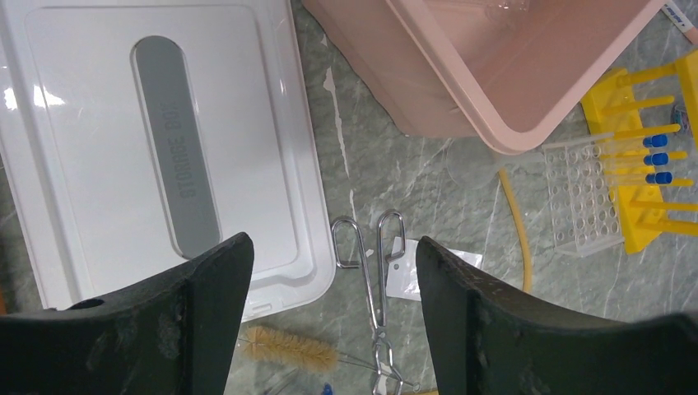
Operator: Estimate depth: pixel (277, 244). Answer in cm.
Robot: 29.7 centimeters
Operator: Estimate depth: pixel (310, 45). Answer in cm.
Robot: 31.6 centimeters
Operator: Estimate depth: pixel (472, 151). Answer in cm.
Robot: 37.9 centimeters
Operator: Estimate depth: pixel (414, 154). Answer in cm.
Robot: 35.7 centimeters
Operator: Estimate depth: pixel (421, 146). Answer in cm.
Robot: 36.0 centimeters
